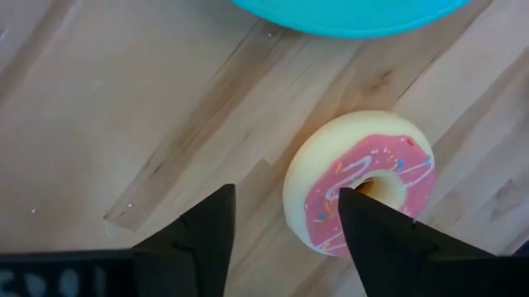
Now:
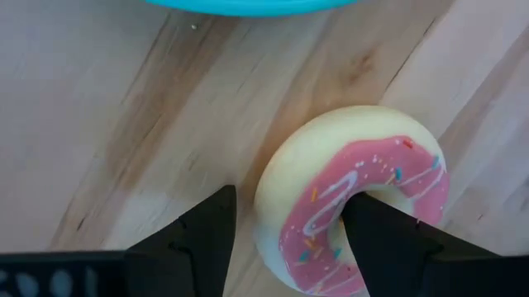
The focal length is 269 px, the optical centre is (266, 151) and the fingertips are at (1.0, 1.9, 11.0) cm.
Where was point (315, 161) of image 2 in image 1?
[340, 145]
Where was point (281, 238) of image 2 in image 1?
[307, 198]
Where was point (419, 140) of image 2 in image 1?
[418, 141]
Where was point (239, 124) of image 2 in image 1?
[286, 111]
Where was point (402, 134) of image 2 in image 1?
[407, 135]
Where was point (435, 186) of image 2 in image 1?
[424, 178]
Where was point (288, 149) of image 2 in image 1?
[320, 135]
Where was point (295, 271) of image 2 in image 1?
[312, 227]
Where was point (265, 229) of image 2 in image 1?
[296, 189]
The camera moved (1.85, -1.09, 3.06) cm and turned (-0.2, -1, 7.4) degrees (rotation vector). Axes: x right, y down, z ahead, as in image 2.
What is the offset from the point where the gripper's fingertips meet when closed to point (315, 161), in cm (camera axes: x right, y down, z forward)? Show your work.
Match in image 1: (340, 145)
Lens distortion: small
Corrected for the turn = (340, 145) rotated by (0.2, 1, -7.4) degrees = (344, 134)
Shift in x = 344 − 315 = 29 px
Pixels from centre = 344 − 266 = 78 px
Depth = (focal length × move right − pixels from centre × move ahead) ÷ shift = (269 × 1.85 − 78 × 3.06) ÷ 29 = (497.65 − 238.68) ÷ 29 = 258.97 ÷ 29 = 8.9 cm
Right of the camera = (x − centre x) × depth ÷ focal length = (315 − 266) × 8.9 ÷ 269 = 1.6 cm
Down from the camera = (y − centre y) × depth ÷ focal length = (161 − 151) × 8.9 ÷ 269 = 0.3 cm
Offset = (right, down, depth) − fingertips = (1.6, 0.3, 8.9) − (1.0, 1.9, 11.0) = (0.6, -1.6, -2.1) cm
Is that point where the fingertips would close? no
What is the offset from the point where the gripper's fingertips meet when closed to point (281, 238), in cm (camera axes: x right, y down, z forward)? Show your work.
Match in image 1: (307, 198)
Lens distortion: small
Corrected for the turn = (307, 198) rotated by (0.2, 1, -7.4) degrees = (317, 191)
Shift in y = 191 − 238 = -47 px
Pixels from centre = 191 − 151 = 40 px
Depth = (focal length × move down − pixels from centre × move ahead) ÷ shift = (269 × (-1.09) − 40 × 3.06) ÷ (-47) = (-293.21 − 122.4) ÷ (-47) = -415.61 ÷ (-47) = 8.8 cm
Right of the camera = (x − centre x) × depth ÷ focal length = (281 − 266) × 8.8 ÷ 269 = 0.5 cm
Down from the camera = (y − centre y) × depth ÷ focal length = (238 − 151) × 8.8 ÷ 269 = 2.8 cm
Offset = (right, down, depth) − fingertips = (0.5, 2.8, 8.8) − (1.0, 1.9, 11.0) = (-0.5, 0.9, -2.2) cm
Is that point where the fingertips would close? yes
